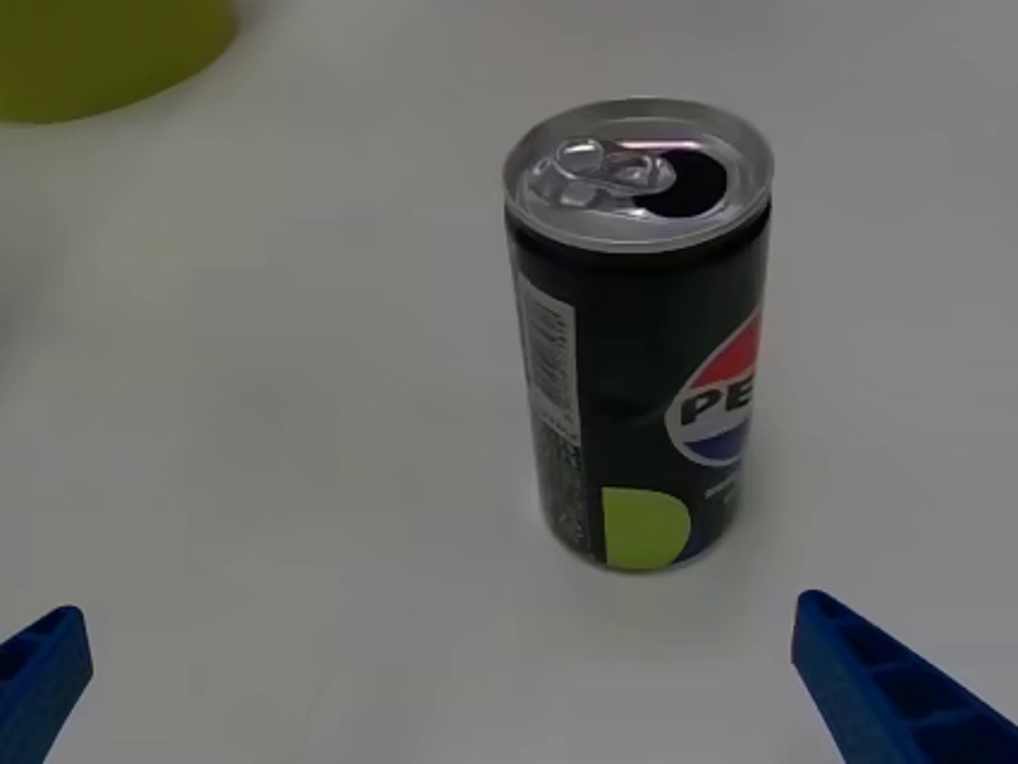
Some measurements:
Jaw opening for the can near (639,266)? Measure in cm. -> 4.9
Tell me the actual length of the can near (639,266). Measure in cm. -> 11.3
What is the depth value of the can near (639,266)? Measure in cm. -> 17.1
